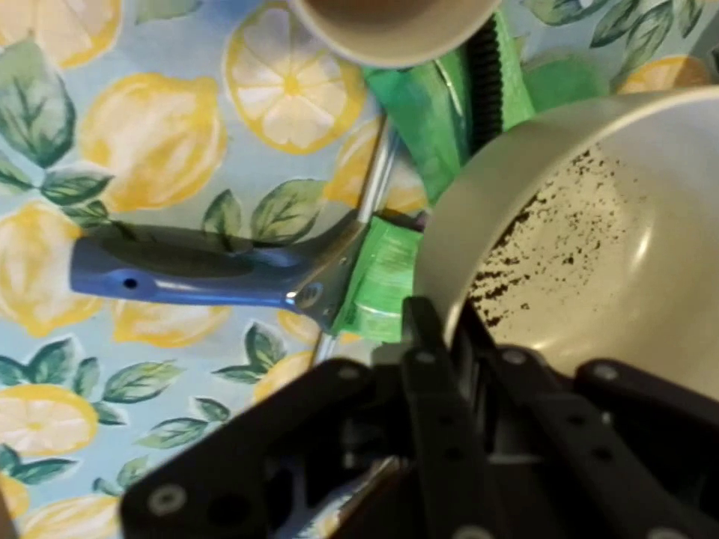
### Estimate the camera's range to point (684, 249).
Estimated at 22 centimeters.

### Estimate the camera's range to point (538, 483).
Estimated at 9 centimeters.

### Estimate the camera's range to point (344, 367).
Estimated at 12 centimeters.

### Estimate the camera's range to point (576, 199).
Estimated at 22 centimeters.

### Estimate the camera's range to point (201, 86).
Estimated at 28 centimeters.

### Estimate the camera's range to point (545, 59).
Estimated at 31 centimeters.

